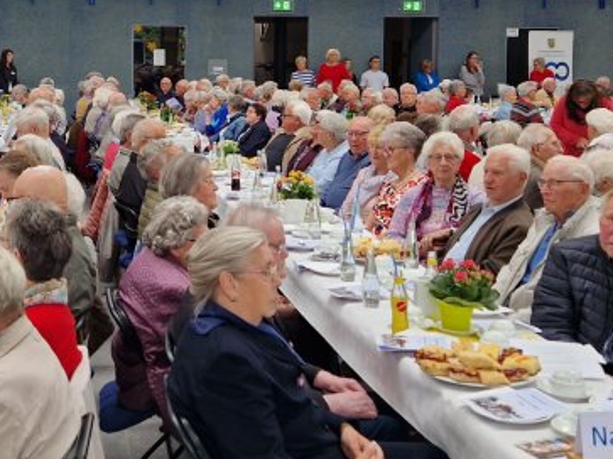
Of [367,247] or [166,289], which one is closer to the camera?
[166,289]

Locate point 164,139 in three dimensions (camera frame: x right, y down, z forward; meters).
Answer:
(-0.95, -0.61, 8.94)

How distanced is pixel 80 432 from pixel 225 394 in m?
0.45

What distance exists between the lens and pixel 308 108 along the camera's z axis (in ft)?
37.0

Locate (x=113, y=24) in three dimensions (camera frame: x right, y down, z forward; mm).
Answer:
(-3253, -3492, 22402)

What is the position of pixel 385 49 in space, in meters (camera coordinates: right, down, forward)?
(1.40, -3.23, 24.36)

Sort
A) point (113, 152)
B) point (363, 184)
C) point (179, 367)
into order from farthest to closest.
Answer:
point (113, 152) > point (363, 184) > point (179, 367)

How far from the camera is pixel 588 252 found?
4.74m

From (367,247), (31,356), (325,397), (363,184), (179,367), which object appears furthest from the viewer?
(363,184)

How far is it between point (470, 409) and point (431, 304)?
966mm

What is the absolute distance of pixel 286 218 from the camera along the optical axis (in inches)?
293

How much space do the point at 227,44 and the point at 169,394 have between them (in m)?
19.8

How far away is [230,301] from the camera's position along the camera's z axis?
3.46 metres

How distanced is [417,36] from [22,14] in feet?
22.8

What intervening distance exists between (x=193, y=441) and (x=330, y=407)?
103 centimetres

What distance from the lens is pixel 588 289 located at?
4.71 metres

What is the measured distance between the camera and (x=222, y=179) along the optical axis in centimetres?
986

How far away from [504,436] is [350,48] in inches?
794

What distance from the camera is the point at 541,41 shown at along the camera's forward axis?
77.5ft

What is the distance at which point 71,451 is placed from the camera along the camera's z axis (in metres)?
2.89

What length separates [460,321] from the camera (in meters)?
4.36

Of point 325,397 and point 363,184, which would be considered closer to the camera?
point 325,397

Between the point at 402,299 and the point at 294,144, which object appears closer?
the point at 402,299
